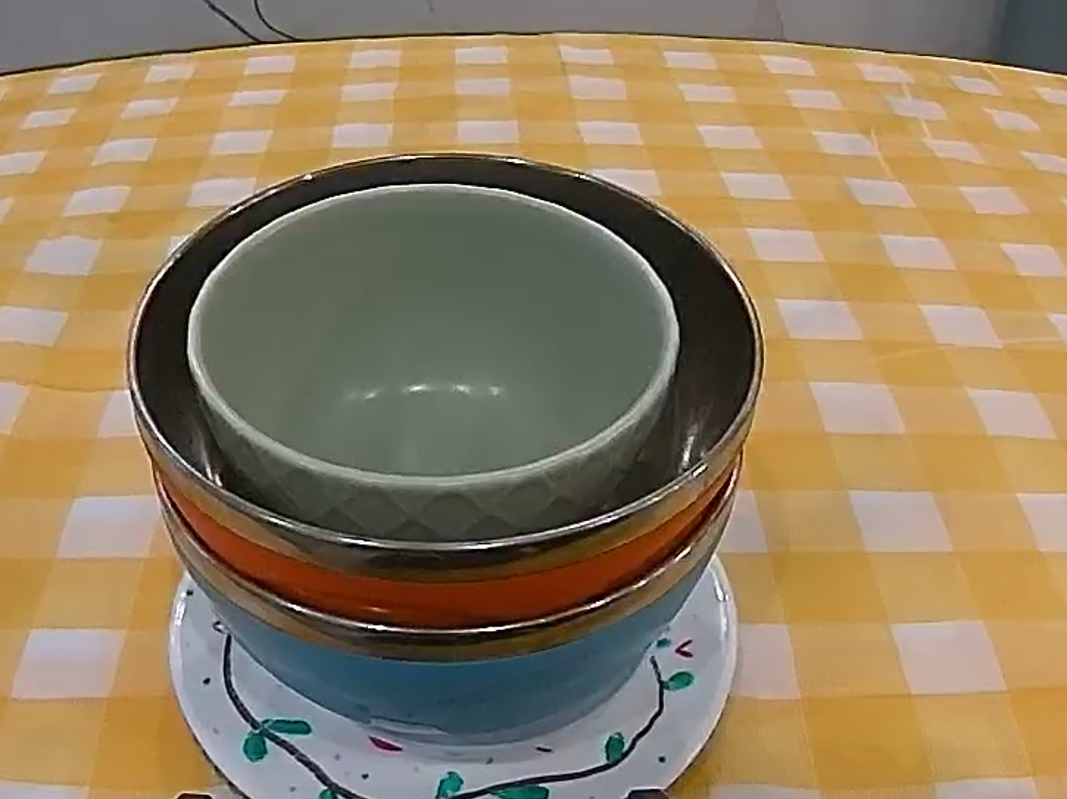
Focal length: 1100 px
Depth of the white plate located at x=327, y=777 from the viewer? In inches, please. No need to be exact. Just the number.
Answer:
10
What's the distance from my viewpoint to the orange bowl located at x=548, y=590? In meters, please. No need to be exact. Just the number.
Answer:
0.19
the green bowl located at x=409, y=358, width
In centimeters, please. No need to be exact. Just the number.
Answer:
9
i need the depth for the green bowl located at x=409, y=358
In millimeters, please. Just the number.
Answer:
240
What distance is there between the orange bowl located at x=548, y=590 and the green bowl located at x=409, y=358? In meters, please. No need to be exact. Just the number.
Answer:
0.07
